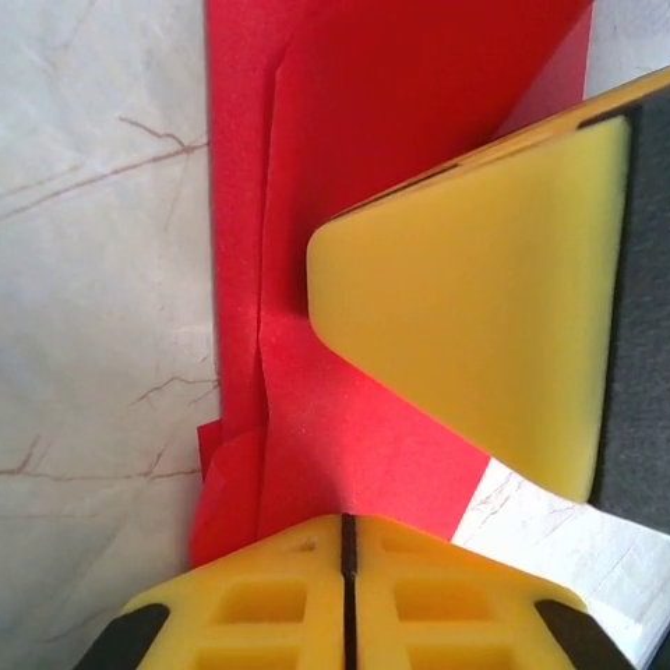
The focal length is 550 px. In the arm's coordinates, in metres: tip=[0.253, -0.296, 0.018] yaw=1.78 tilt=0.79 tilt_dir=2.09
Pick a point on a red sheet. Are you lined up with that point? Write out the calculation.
Red sheet: at (390, 87)
Spot straight below the gripper: (336, 536)
Gap right in the image ~ 0.008 m
Gap up in the image ~ 0.073 m
Image right, in the arm's axes = (cos(yaw), sin(yaw)) = (cos(1.78), sin(1.78)) = (-0.208, 0.978)
Image up, in the arm's axes = (-sin(yaw), cos(yaw)) = (-0.978, -0.208)
Move = gap right * image right + gap up * image up = 0.008 * (-0.208, 0.978) + 0.073 * (-0.978, -0.208) = (-0.073, -0.007) m
Target = tip + move = (0.253, -0.296) + (-0.073, -0.007) = (0.180, -0.303) m
Distance to move = sqrt((-0.073)**2 + (-0.007)**2) = 0.073 m
Lined up (within 0.02 m)? 0.073 >= 0.02, so no
